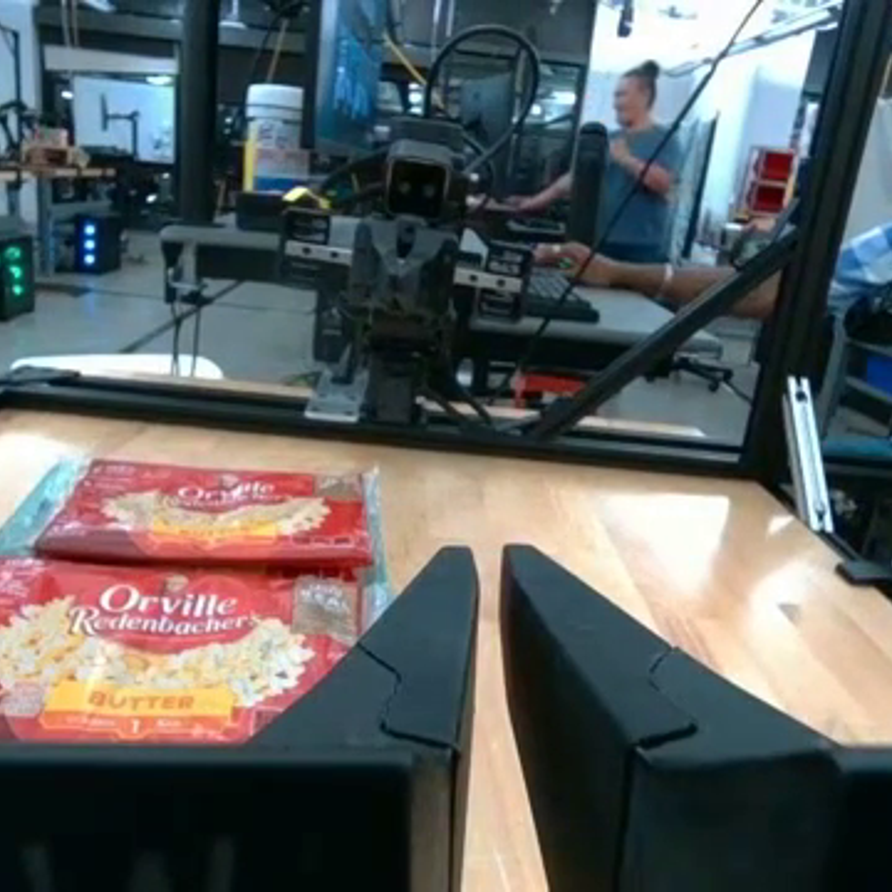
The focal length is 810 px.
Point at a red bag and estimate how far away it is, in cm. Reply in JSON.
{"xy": [144, 511], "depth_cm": 40.5}
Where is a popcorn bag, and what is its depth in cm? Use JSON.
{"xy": [60, 652], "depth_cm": 28.4}
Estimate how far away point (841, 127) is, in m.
0.675
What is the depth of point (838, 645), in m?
0.488
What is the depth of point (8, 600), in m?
0.303
